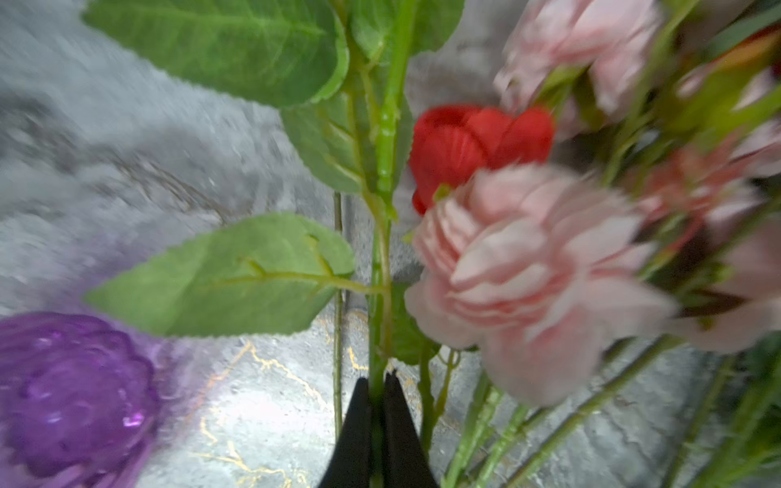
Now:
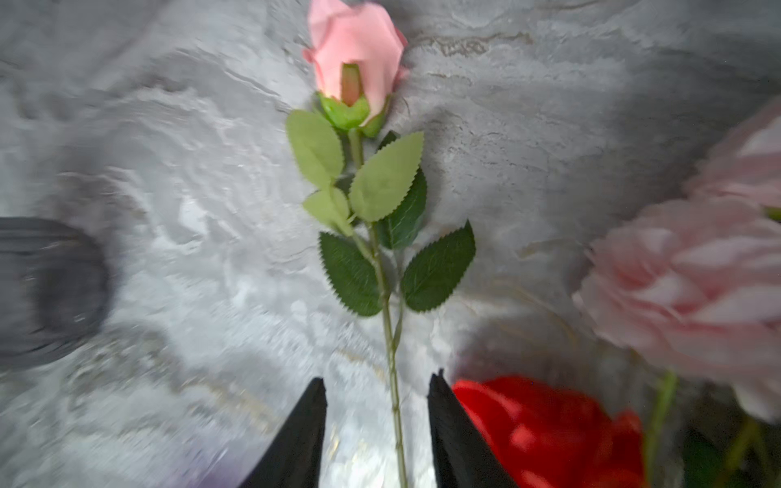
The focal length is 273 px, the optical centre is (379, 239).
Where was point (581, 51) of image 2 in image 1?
out of view
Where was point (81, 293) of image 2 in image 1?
out of view
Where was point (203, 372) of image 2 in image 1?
[110, 150]
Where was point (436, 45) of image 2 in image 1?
out of view
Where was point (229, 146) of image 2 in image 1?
out of view
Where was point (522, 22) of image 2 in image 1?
out of view
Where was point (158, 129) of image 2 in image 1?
out of view
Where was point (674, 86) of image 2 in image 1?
out of view
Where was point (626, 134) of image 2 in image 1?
out of view
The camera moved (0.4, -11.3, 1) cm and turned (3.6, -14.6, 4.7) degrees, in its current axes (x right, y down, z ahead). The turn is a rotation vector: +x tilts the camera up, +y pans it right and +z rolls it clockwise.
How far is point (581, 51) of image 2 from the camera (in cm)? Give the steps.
Match in image 1: out of view, so can't triangulate
Depth by eye ~ 15.6 cm
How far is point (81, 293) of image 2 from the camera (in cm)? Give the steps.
Match in image 1: out of view, so can't triangulate
Depth by eye ~ 20.0 cm
